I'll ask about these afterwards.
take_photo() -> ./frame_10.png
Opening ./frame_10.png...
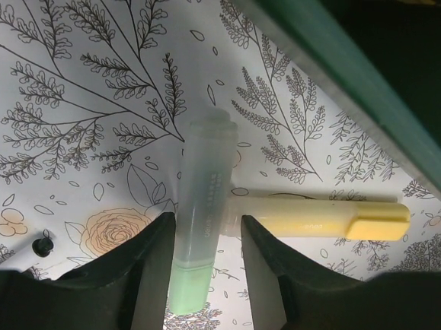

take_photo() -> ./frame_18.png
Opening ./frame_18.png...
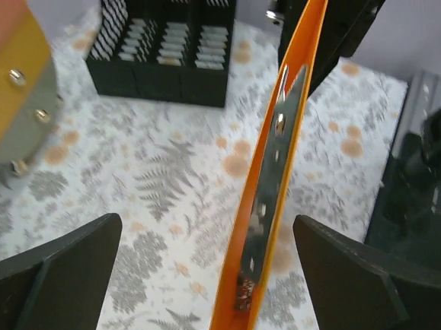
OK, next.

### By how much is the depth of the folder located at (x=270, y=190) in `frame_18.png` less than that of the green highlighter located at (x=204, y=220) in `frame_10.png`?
2.5 cm

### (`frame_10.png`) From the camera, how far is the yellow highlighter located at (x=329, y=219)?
16.6 cm

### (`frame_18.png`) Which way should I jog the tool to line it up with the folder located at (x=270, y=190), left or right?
Right

